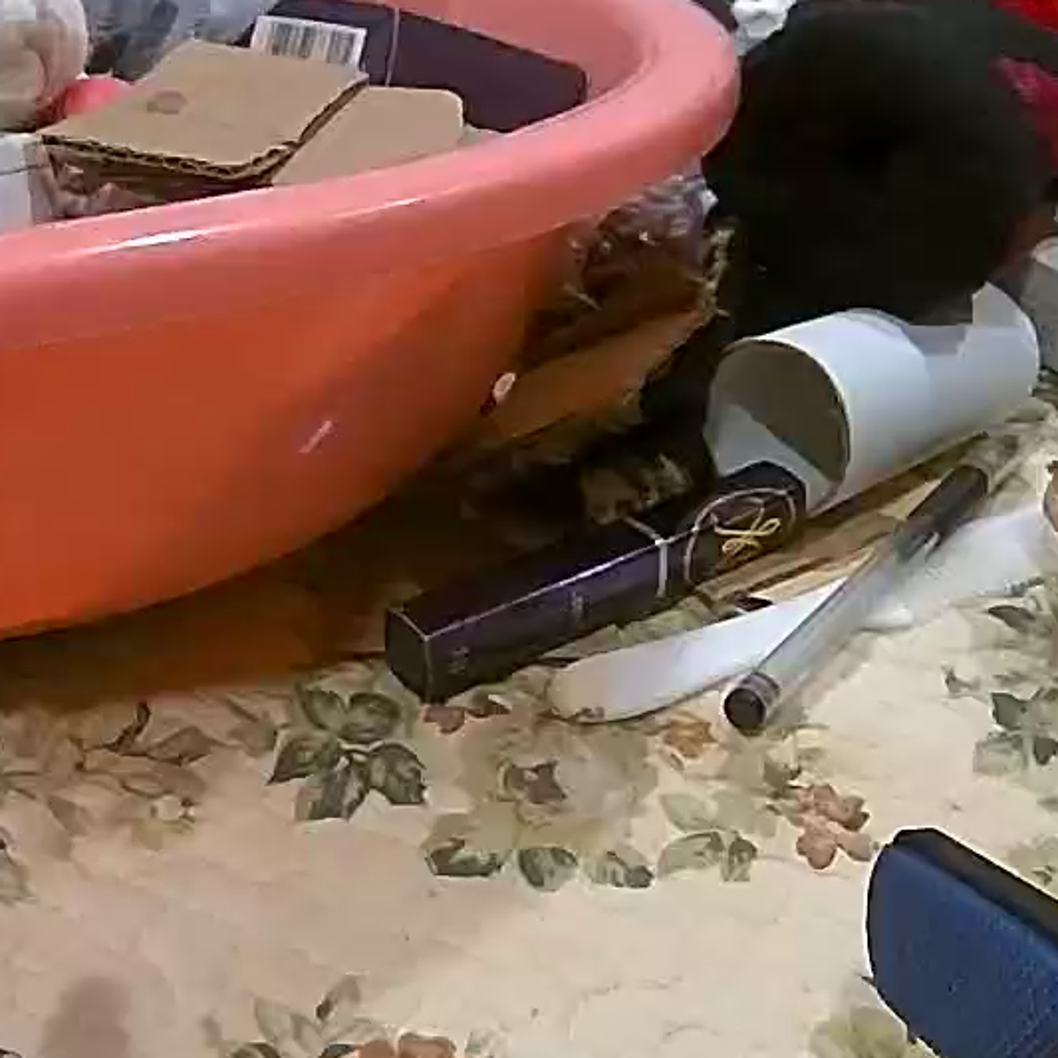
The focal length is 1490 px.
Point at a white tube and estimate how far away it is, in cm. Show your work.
Position in the image: (868, 378)
Edges: (846, 312), (896, 473)
Size in pixels = √((896 - 846)² + (473 - 312)²) = 169 px
Real size ≈ 3.7 cm
Distance = focal length × real size / size in pixels = 1490 × 3.7 / 169 = 32.6 cm
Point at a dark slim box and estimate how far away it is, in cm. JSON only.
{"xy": [594, 576], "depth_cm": 27.9}
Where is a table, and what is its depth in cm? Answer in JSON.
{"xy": [552, 888], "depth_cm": 22.6}
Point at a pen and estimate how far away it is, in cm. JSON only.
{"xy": [858, 598], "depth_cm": 28.9}
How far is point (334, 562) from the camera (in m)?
0.304
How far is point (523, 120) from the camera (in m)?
0.324
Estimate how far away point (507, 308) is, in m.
0.274
